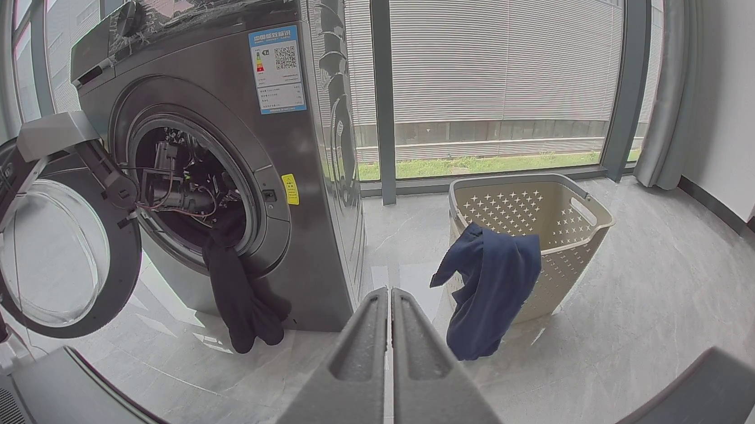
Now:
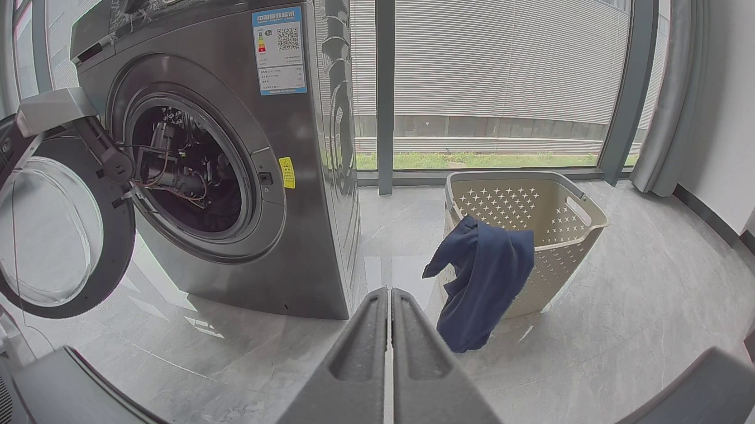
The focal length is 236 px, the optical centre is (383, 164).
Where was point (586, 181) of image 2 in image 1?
[590, 179]
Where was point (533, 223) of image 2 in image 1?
[538, 226]
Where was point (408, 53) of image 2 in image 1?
[405, 61]
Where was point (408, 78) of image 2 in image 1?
[407, 86]
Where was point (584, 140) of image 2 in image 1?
[586, 138]
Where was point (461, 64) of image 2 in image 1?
[458, 70]
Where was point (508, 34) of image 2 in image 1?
[503, 38]
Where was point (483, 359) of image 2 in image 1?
[495, 365]
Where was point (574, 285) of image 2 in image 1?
[583, 285]
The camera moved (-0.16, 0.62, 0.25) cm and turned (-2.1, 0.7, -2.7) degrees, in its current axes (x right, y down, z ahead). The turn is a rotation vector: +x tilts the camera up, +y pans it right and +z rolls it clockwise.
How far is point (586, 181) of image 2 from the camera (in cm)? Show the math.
Match in image 1: (590, 179)
Lens distortion: too large to triangulate
Depth by eye ≈ 126.7 cm
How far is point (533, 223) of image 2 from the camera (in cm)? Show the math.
Match in image 1: (538, 226)
Lens distortion: too large to triangulate
Depth by eye ≈ 68.7 cm
